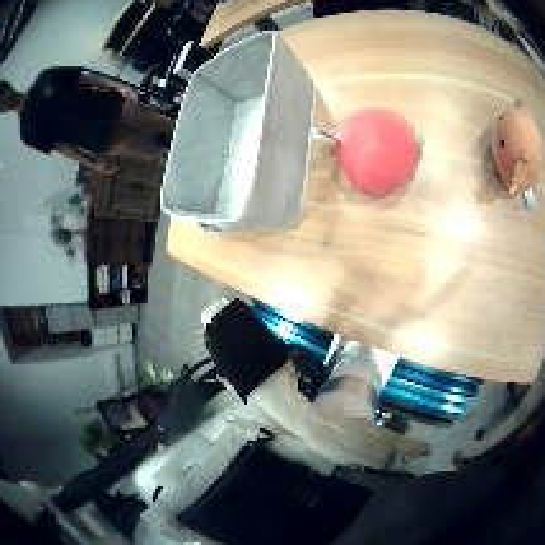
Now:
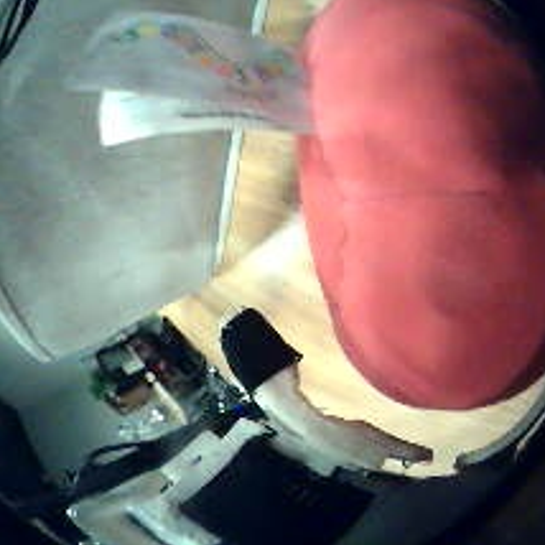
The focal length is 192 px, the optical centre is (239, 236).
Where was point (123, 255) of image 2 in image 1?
[281, 184]
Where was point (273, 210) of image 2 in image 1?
[325, 184]
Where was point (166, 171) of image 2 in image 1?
[294, 163]
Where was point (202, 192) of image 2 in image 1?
[299, 177]
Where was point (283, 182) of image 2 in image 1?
[328, 173]
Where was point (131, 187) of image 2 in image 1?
[288, 162]
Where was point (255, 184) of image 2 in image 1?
[317, 177]
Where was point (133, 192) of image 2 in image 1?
[288, 164]
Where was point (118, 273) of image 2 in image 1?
[279, 190]
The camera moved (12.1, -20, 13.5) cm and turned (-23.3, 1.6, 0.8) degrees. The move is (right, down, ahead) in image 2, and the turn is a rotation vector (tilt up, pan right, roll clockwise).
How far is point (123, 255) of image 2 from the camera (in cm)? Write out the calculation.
Same point in image 1: (281, 184)
Lens distortion: too large to triangulate
Depth by eye ≈ 9.9 cm
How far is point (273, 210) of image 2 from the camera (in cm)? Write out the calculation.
Same point in image 1: (325, 184)
Lens distortion: too large to triangulate
Depth by eye ≈ 13.0 cm
